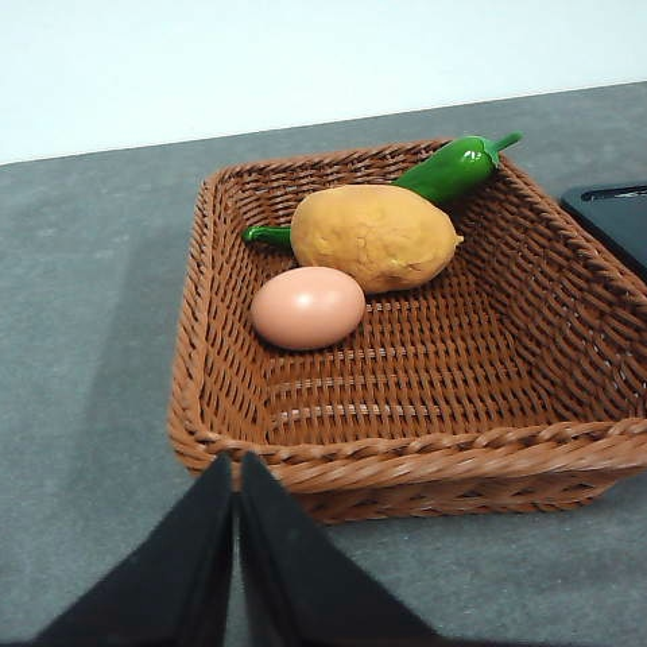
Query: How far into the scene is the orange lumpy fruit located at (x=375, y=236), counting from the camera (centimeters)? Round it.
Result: 33 cm, roughly.
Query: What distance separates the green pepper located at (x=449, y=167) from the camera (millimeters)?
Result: About 374 mm from the camera.
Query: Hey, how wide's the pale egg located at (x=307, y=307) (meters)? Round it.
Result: Just about 0.06 m.
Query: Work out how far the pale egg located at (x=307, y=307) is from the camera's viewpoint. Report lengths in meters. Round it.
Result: That's 0.31 m.
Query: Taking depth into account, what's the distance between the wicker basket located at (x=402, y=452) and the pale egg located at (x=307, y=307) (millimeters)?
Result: Around 123 mm.
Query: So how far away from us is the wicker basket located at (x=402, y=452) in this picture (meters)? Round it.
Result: Maybe 0.20 m.
